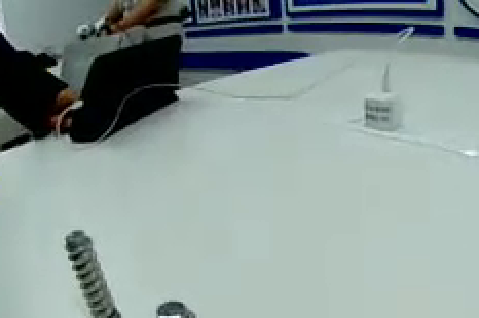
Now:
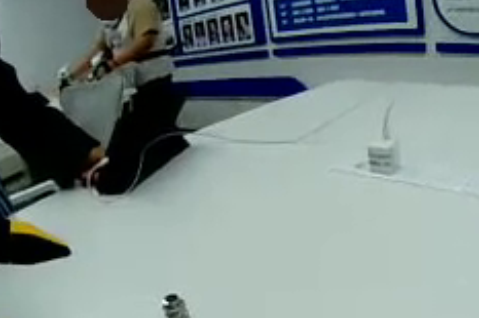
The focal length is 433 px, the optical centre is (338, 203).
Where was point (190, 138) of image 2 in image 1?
[180, 93]
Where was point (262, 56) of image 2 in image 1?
[275, 30]
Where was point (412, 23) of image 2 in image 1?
[431, 4]
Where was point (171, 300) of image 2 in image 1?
[75, 237]
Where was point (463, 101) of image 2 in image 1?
[477, 74]
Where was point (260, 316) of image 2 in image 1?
[199, 276]
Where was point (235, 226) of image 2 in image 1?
[200, 176]
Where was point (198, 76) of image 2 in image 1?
[210, 48]
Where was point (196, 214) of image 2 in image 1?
[162, 162]
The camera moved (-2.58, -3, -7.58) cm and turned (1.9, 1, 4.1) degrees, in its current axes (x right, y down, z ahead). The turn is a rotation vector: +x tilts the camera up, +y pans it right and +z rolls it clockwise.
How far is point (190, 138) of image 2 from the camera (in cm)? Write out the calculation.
In image 1: (180, 93)
Lens distortion: too large to triangulate
Estimated depth ~ 88.5 cm
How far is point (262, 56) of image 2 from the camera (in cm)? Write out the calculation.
In image 1: (275, 30)
Lens distortion: too large to triangulate
Estimated depth ~ 307.9 cm
